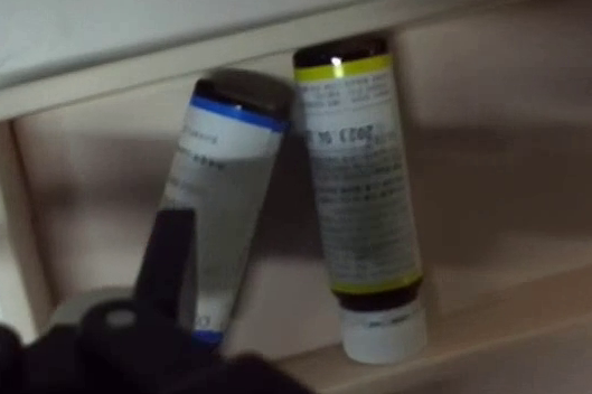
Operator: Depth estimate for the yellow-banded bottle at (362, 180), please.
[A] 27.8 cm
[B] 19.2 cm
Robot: B
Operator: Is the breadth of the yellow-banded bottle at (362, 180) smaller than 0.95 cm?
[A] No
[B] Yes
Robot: A
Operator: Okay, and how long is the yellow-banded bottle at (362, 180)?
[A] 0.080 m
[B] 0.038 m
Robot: A
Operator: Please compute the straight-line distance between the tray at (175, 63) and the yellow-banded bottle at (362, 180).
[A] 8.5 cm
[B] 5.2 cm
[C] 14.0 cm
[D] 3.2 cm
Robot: B
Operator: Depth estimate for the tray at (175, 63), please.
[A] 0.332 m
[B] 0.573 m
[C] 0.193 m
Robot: C
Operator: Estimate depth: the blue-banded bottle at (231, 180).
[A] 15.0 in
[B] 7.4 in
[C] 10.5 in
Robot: B
